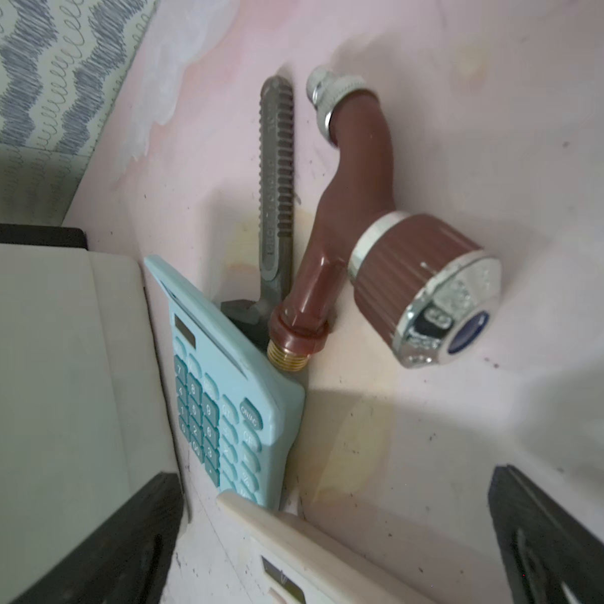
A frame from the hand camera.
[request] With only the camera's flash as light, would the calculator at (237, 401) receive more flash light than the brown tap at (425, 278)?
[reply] no
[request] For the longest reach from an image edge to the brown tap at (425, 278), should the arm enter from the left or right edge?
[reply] left
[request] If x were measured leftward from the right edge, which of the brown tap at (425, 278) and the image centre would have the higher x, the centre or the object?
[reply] the centre
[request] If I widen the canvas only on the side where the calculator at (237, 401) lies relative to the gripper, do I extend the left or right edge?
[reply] left
